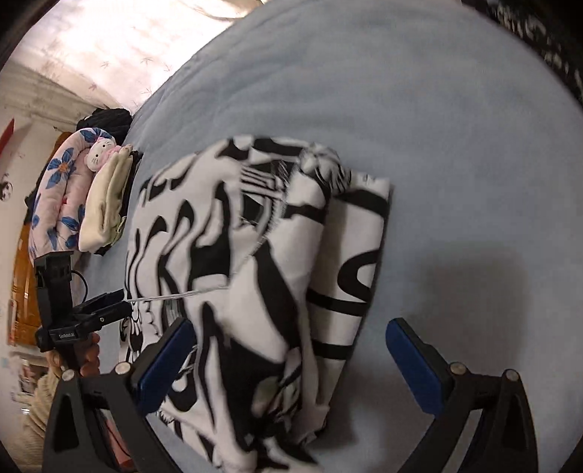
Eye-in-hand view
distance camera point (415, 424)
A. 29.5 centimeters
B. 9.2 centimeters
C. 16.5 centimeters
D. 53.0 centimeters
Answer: B
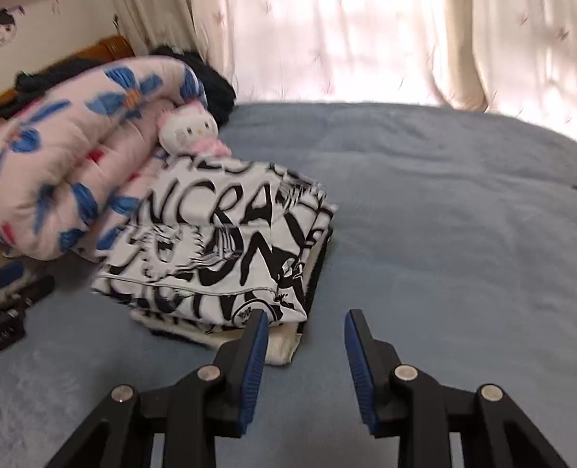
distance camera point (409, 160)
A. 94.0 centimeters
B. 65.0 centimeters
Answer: B
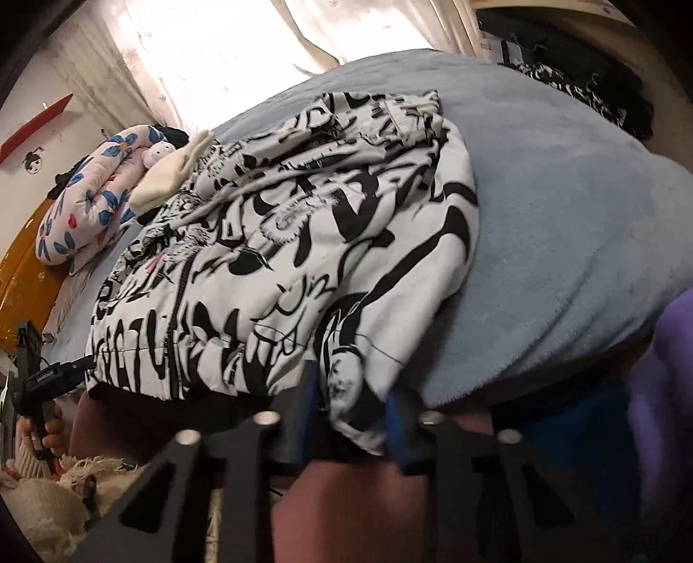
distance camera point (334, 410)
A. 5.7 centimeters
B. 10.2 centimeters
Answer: B
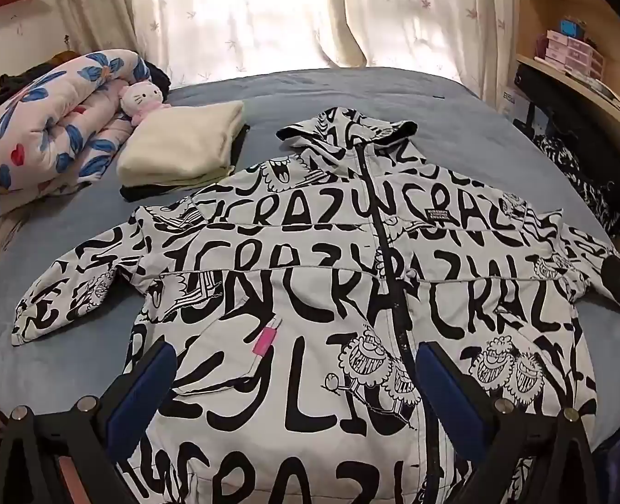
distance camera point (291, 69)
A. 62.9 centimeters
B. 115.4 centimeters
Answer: B
